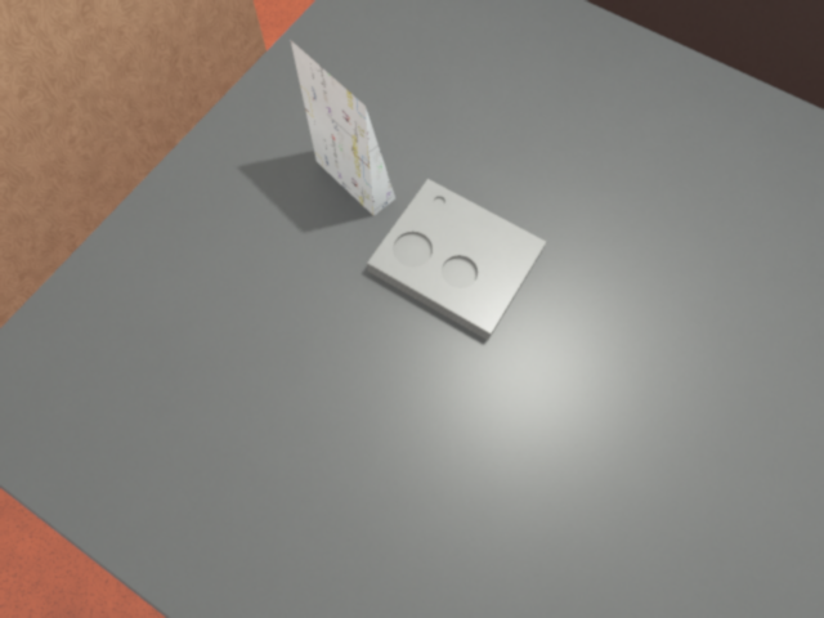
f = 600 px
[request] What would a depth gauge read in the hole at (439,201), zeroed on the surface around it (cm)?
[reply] About 0.3cm.
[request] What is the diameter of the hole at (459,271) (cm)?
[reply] About 2.7cm.
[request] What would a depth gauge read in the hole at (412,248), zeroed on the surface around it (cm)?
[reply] About 0.4cm.
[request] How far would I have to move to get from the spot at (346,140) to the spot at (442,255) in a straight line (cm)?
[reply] About 10.7cm.
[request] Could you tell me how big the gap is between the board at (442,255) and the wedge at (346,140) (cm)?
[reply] About 1.7cm.
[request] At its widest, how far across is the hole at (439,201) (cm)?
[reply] About 0.9cm.
